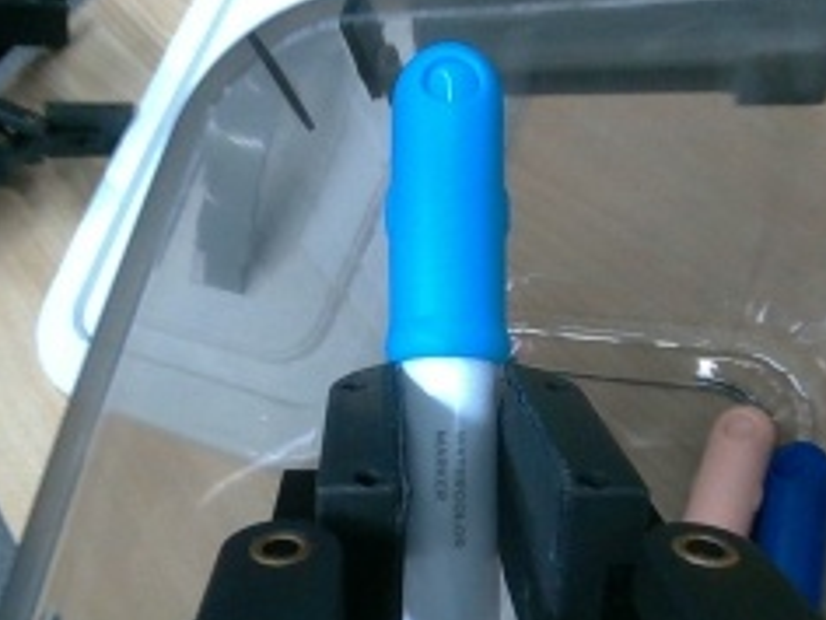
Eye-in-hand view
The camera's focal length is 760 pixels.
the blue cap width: 1.8 centimetres
